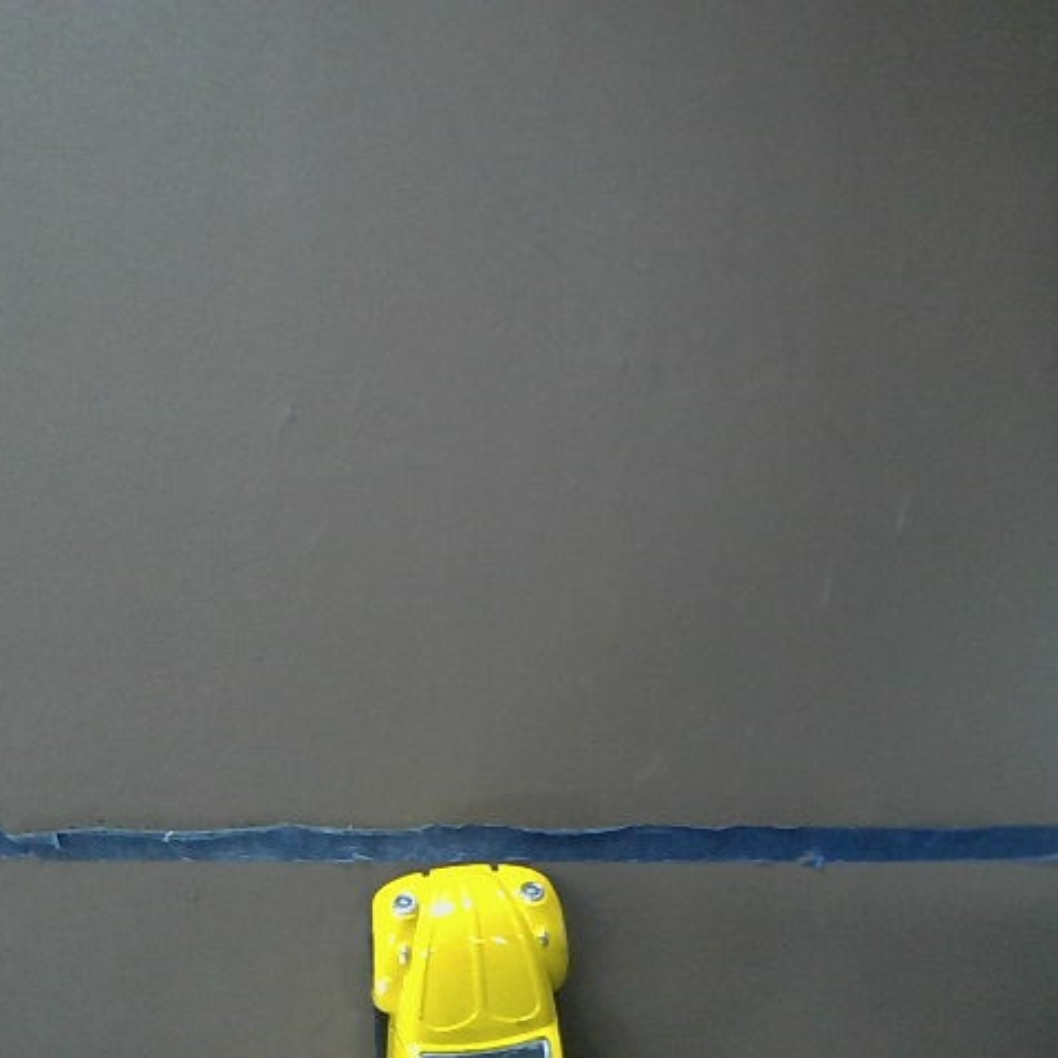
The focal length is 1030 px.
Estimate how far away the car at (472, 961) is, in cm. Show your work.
Actual span ≈ 4.7 cm
Edge pixels: (373, 961), (567, 961)
Apparent span = 567 − 373 = 194 px
Distance = focal length × actual span ÷ apparent span = 1030 × 4.7 ÷ 194 = 25.0 cm
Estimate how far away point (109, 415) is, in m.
0.254
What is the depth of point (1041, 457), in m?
0.299
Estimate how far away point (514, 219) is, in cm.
27.4
